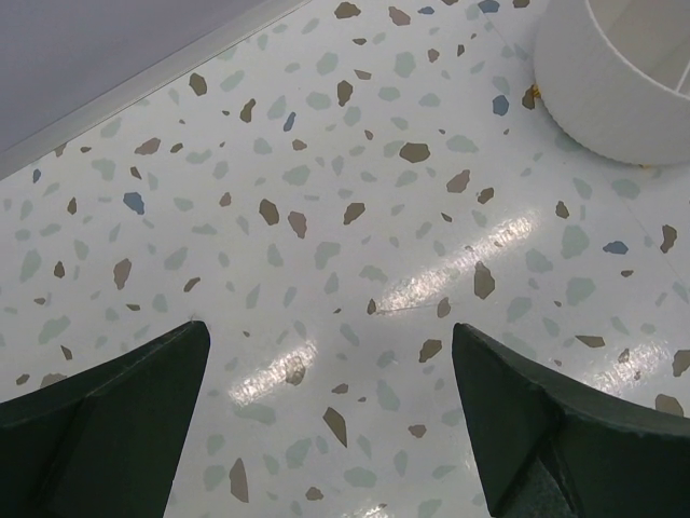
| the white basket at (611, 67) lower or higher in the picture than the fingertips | Higher. |
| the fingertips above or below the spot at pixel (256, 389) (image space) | Above. |
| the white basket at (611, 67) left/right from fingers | Right: 14.0 centimetres. |
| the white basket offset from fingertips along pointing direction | 13.1 centimetres. |
